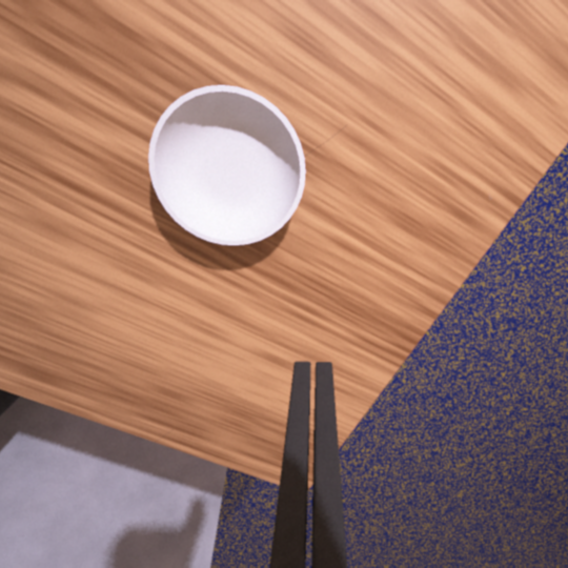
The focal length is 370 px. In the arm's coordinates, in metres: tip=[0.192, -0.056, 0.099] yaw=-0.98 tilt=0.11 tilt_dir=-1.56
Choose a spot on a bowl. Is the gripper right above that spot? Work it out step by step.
Bowl: at (226, 165)
Spot straight below the gripper: (294, 241)
Error right in the image ≈ -0.044 m
Error up in the image ≈ 0.051 m
Image right, in the arm's axes = (cos(yaw), sin(yaw)) = (cos(-0.98), sin(-0.98)) = (0.557, -0.830)
Image up, in the arm's axes = (-sin(yaw), cos(yaw)) = (0.830, 0.557)
Move = error right × image right + error up × image up = -0.044 × (0.557, -0.830) + 0.051 × (0.830, 0.557) = (0.018, 0.065) m
Target = tip + move = (0.192, -0.056) + (0.018, 0.065) = (0.210, 0.009) m
Distance to move = √(0.018² + 0.065²) = 0.067 m
Lined up (within 0.02 m)? 0.067 ≥ 0.02, so no
